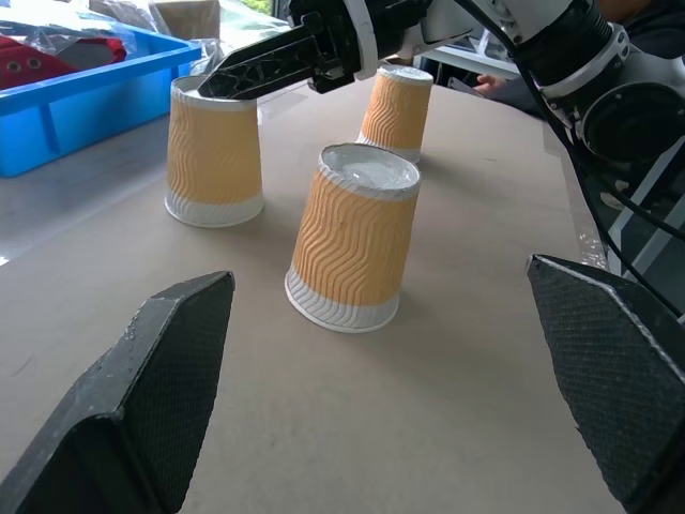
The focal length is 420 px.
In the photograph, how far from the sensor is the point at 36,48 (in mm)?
319

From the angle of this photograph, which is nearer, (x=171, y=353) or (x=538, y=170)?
(x=171, y=353)

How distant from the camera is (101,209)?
0.283 m

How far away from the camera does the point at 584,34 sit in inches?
11.03

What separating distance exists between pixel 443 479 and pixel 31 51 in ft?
1.303

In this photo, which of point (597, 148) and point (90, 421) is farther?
point (597, 148)

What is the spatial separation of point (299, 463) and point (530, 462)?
0.104 meters

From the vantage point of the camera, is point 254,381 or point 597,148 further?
point 597,148

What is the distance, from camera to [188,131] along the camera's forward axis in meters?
0.263

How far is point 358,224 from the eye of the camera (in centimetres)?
20.5

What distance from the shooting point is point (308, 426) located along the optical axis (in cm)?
18.5

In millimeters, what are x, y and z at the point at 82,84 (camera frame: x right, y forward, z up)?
(-190, 304, 129)

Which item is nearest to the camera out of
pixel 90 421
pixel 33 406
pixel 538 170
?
pixel 90 421

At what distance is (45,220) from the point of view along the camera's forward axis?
0.862 feet

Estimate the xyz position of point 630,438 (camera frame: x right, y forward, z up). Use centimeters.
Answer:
(4.6, 6.6, -2.8)

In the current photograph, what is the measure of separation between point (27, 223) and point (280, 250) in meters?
0.156

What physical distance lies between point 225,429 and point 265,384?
0.093ft

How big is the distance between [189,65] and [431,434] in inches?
16.44

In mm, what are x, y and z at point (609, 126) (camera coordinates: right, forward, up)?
(193, 303, 97)

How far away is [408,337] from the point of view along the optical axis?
239 mm

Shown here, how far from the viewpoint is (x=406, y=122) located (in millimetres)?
404

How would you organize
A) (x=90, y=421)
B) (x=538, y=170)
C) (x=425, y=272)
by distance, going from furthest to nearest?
(x=538, y=170) > (x=425, y=272) > (x=90, y=421)
